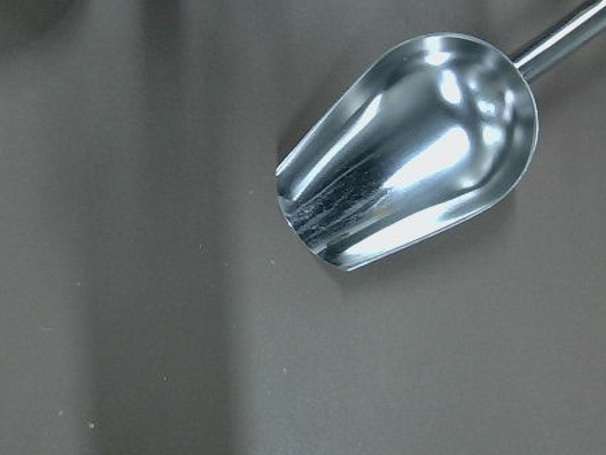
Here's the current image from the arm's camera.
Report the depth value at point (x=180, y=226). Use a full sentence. Seen from the camera, point (x=180, y=226) lies at a depth of 36.5 cm.
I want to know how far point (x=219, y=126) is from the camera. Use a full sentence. The estimated depth of point (x=219, y=126) from the camera is 36.2 cm.
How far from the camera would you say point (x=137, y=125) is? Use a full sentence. From the lens, point (x=137, y=125) is about 36.3 cm away.
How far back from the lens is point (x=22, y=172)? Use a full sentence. Measured from the camera, point (x=22, y=172) is 36.6 cm away.
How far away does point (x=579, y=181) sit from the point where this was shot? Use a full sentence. Along the camera's viewing axis, point (x=579, y=181) is 35.8 cm out.
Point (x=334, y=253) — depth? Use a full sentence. Point (x=334, y=253) appears at a camera distance of 35.3 cm.
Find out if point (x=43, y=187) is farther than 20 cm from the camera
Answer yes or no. yes
